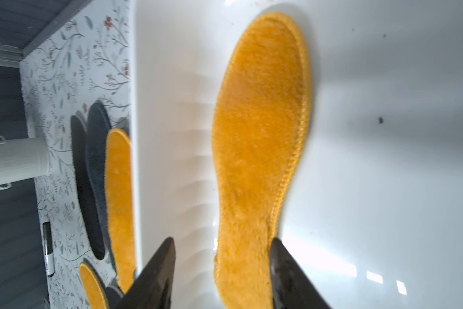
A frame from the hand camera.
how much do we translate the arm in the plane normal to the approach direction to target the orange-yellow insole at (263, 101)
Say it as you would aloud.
Three centimetres right, four centimetres up.
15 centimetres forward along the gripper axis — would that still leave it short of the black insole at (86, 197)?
Yes.
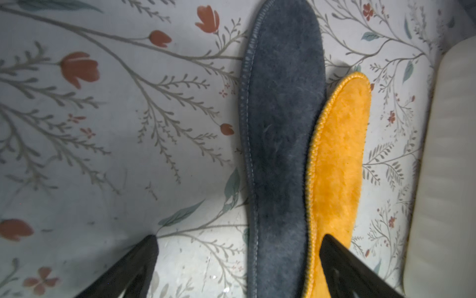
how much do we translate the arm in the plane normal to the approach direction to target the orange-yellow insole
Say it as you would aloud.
Eight centimetres right, three centimetres up.
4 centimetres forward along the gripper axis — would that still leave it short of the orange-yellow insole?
Yes.
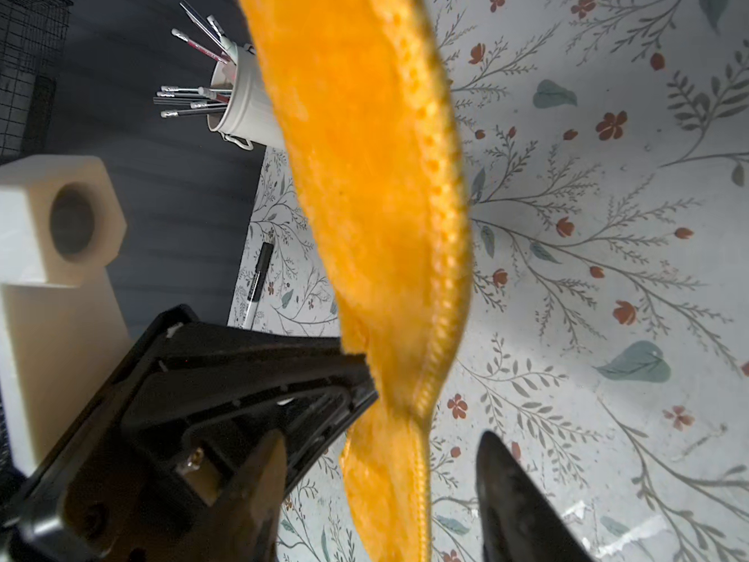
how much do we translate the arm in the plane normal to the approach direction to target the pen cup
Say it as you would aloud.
Fifteen centimetres left, one centimetre up.
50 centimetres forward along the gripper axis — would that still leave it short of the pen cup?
No.
